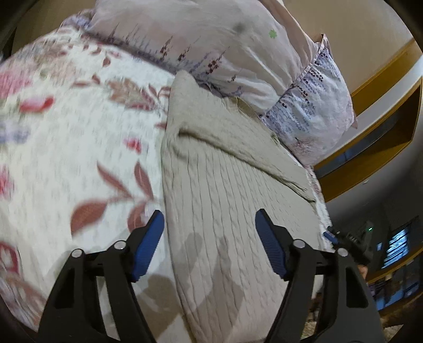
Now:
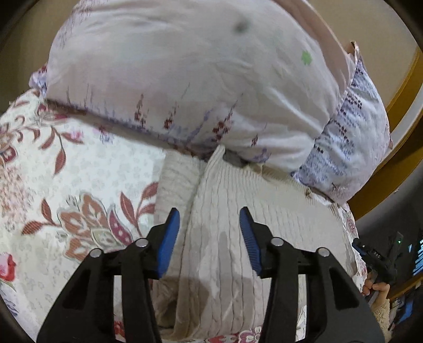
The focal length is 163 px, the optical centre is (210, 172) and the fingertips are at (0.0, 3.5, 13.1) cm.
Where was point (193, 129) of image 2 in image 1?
[196, 63]
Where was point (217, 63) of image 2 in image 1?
[218, 28]
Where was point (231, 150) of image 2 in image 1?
[217, 86]
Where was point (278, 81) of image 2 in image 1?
[252, 43]
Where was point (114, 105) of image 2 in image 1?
[150, 40]
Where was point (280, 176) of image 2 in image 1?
[250, 113]
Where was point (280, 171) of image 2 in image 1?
[250, 108]
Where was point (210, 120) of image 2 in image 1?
[207, 59]
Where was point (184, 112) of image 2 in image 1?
[193, 51]
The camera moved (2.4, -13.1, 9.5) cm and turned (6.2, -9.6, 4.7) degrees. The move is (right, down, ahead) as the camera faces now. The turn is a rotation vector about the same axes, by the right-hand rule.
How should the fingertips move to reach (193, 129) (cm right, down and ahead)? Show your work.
In image 1: (196, 63)
Lens distortion: too large to triangulate
Depth ≈ 20.0 cm
Right of the camera = (x - centre x) * depth / focal length = (193 - 210) * 20.0 / 163 = -2.1 cm
Down from the camera = (y - centre y) * depth / focal length = (129 - 172) * 20.0 / 163 = -5.3 cm
Offset = (right, down, depth) - fingertips = (-2.1, -5.3, 20.0) - (0.0, 3.5, 13.1) = (-2.1, -8.8, 6.9) cm
If I closed now, would that point be between the fingertips? no
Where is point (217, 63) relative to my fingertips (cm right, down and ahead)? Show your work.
In image 1: (218, 28)
Lens distortion: too large to triangulate
Depth ≈ 13.9 cm
Right of the camera ≈ 0.7 cm
Down from the camera ≈ -11.2 cm
Offset = (right, down, depth) - fingertips = (0.7, -11.2, 13.9) - (0.0, 3.5, 13.1) = (0.7, -14.7, 0.8) cm
If I closed now, would that point be between the fingertips? no
